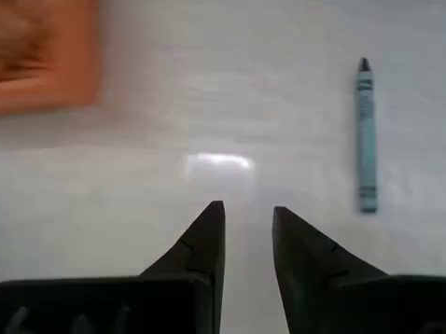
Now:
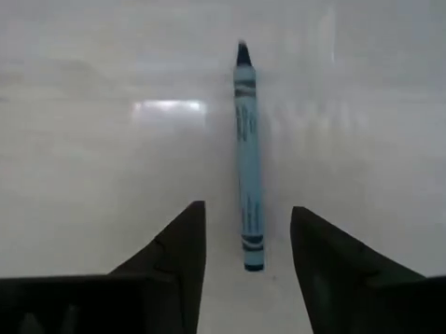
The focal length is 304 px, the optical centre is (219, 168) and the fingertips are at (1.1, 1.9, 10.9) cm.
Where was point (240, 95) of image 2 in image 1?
[363, 89]
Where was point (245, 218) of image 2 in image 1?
[364, 173]
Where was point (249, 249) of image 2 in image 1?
[368, 196]
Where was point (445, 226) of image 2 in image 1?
out of view
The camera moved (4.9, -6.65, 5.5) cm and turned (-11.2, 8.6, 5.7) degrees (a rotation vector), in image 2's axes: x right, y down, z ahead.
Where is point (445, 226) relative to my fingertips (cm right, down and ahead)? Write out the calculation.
In image 1: out of view, so can't triangulate
Depth ~ 13.1 cm
Right of the camera ~ 9.9 cm
Down from the camera ~ 2.5 cm
From the fingertips = (right, down, depth) - fingertips = (9.9, 2.5, 13.1) - (1.1, 1.9, 10.9) = (8.8, 0.6, 2.2) cm
Between the fingers? no
